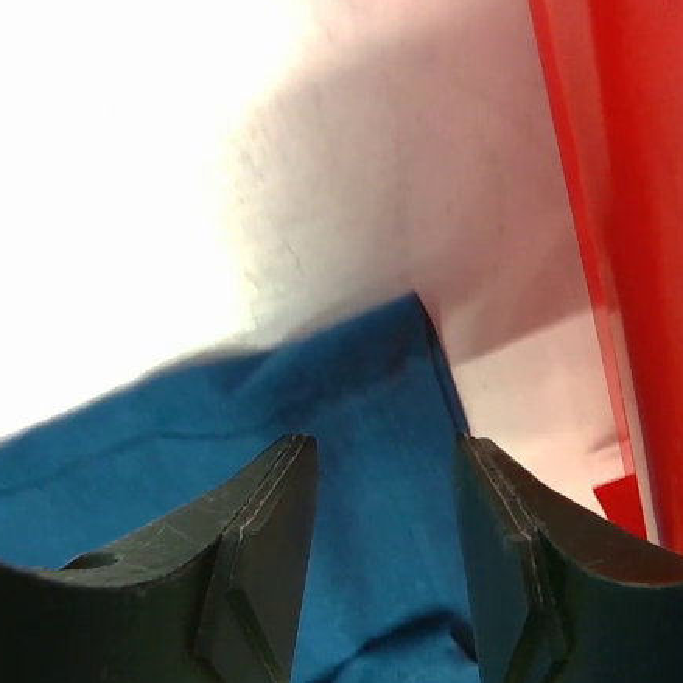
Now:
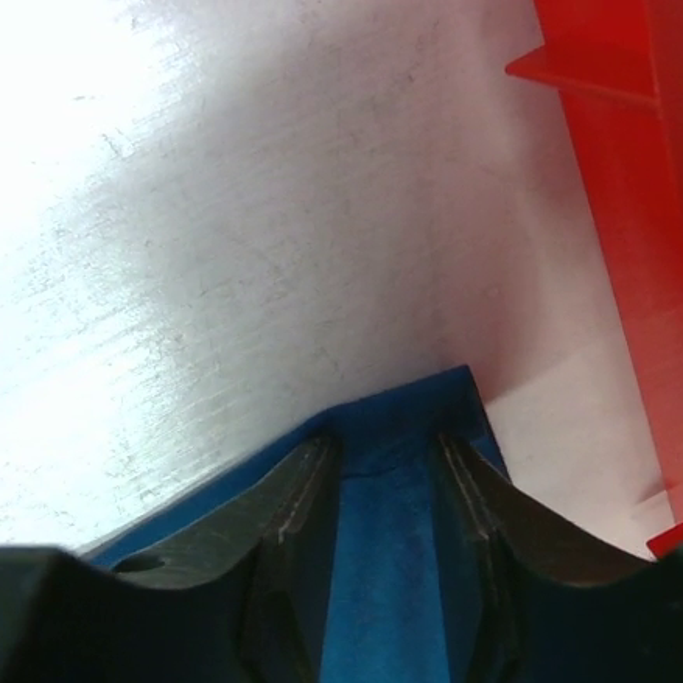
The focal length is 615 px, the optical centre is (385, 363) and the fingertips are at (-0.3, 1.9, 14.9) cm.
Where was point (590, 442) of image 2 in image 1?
[546, 382]
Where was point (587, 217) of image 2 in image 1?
[554, 146]
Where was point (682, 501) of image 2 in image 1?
[628, 457]
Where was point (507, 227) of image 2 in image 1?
[476, 146]
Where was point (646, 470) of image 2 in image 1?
[601, 420]
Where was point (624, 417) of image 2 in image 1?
[582, 361]
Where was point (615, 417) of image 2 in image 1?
[572, 360]
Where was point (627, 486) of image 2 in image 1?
[582, 433]
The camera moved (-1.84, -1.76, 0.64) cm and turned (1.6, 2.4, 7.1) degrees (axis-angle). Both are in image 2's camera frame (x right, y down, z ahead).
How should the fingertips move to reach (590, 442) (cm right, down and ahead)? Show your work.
Same point in image 1: (546, 382)
Lens distortion: small
With the camera's turn undone = (546, 382) rotated by (-1.6, -2.4, -7.1) degrees = (521, 381)
Disparity in x = 521 - 590 = -69 px
Pixels from centre = 521 - 385 = 136 px
Depth = (focal length * move right - pixels from centre * move ahead) / disparity = (615 * (-1.84) - 136 * 0.64) / (-69) = (-1131.6 - 87.04) / (-69) = -1218.64 / (-69) = 17.7 cm
Right of the camera = (x - centre x) * depth / focal length = (590 - 385) * 17.7 / 615 = 5.9 cm
Down from the camera = (y - centre y) * depth / focal length = (442 - 363) * 17.7 / 615 = 2.3 cm
Offset = (right, down, depth) - fingertips = (5.9, 2.3, 17.7) - (-0.3, 1.9, 14.9) = (6.2, 0.4, 2.8) cm
Between the fingers? no
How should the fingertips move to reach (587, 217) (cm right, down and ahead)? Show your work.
Same point in image 1: (554, 146)
Lens distortion: small
With the camera's turn undone = (554, 146) rotated by (-1.6, -2.4, -7.1) degrees = (499, 150)
Disparity in x = 499 - 587 = -88 px
Pixels from centre = 499 - 385 = 114 px
Depth = (focal length * move right - pixels from centre * move ahead) / disparity = (615 * (-1.84) - 114 * 0.64) / (-88) = (-1131.6 - 72.96) / (-88) = -1204.56 / (-88) = 13.7 cm
Right of the camera = (x - centre x) * depth / focal length = (587 - 385) * 13.7 / 615 = 4.5 cm
Down from the camera = (y - centre y) * depth / focal length = (217 - 363) * 13.7 / 615 = -3.3 cm
Offset = (right, down, depth) - fingertips = (4.5, -3.3, 13.7) - (-0.3, 1.9, 14.9) = (4.8, -5.2, -1.2) cm
Between the fingers? no
